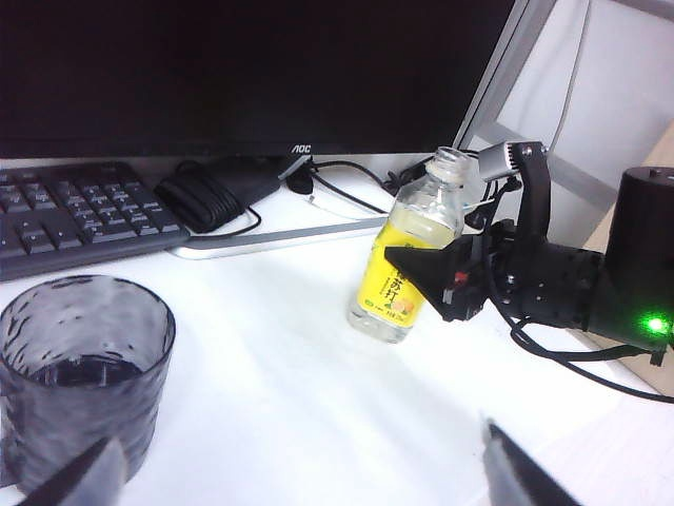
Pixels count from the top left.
From the viewpoint of this photo, the cup seen at (84, 364) is 24.9 cm away.
The scene depth at the spot at pixel (440, 134) is 63.8 cm.
The camera is separated from the spot at pixel (603, 316) by 30.5 cm.
The z-distance from the camera to the keyboard seen at (73, 210) is 40.4 cm.
